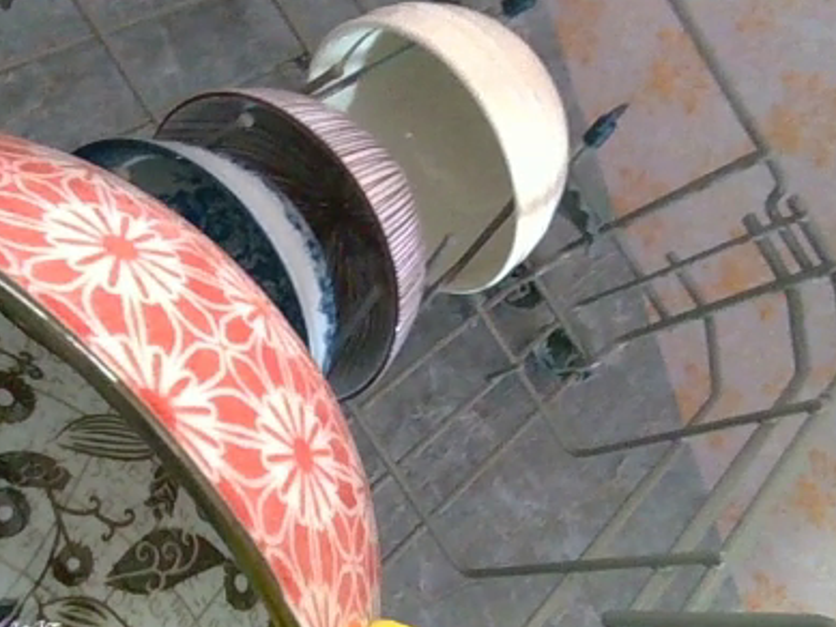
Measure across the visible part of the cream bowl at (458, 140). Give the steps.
Physical span ≈ 10.2 cm
Edge pixels: (383, 7), (532, 249)
Span in pixels = sqrt((532 - 383)^2 + (249 - 7)^2) = 284 px
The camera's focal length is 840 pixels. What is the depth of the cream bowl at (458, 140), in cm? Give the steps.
Depth = focal length * physical span / span in pixels = 840 * 10.2 / 284 = 30.2 cm
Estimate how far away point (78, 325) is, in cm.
6.7
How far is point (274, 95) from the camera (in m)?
0.254
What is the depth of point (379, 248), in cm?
25.0
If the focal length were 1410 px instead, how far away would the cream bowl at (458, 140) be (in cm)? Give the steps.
Depth = focal length * physical span / span in pixels = 1410 * 10.2 / 284 = 50.6 cm
